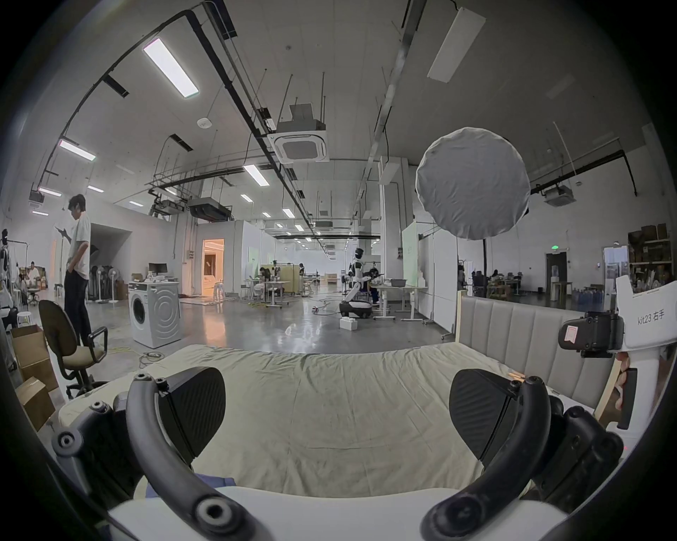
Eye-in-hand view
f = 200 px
In this image, which is closer: point x=338, y=202 or point x=196, y=207?
A) point x=338, y=202
B) point x=196, y=207
B) point x=196, y=207

When you look at this picture and think about how far things are from the camera, which would you say is nearer, point x=290, y=316 or point x=388, y=253?
A) point x=290, y=316
B) point x=388, y=253
A) point x=290, y=316

How much distance separates the camera from point x=294, y=292?
A) 7.42 m
B) 28.42 m
C) 11.61 m
D) 18.16 m
A) 7.42 m

Looking at this photo, what's the depth of point x=220, y=163?
A) 11.19 m
B) 5.49 m
B) 5.49 m

